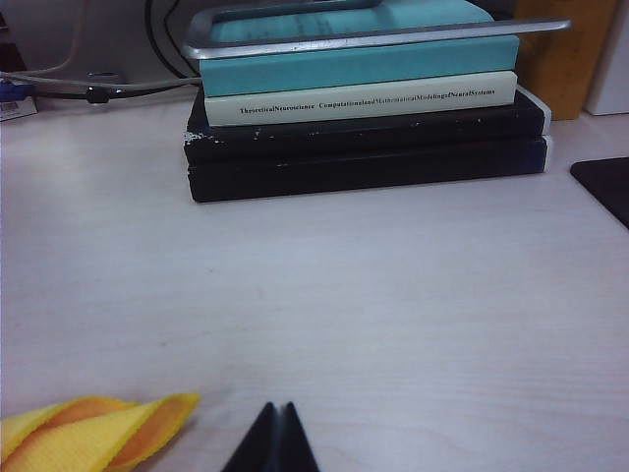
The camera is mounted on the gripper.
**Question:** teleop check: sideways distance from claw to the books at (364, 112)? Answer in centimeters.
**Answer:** 3.8 cm right to line up with the books at (364, 112).

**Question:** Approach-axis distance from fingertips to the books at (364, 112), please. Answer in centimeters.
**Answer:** Something like 30.0 cm.

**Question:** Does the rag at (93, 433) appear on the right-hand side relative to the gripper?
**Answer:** No

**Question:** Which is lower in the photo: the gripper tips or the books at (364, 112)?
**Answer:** In the photo, the gripper tips appear lower than the books at (364, 112).

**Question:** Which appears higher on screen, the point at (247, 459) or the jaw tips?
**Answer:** The jaw tips are higher in the picture.

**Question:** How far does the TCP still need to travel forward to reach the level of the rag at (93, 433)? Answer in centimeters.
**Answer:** 5.5 cm ahead.

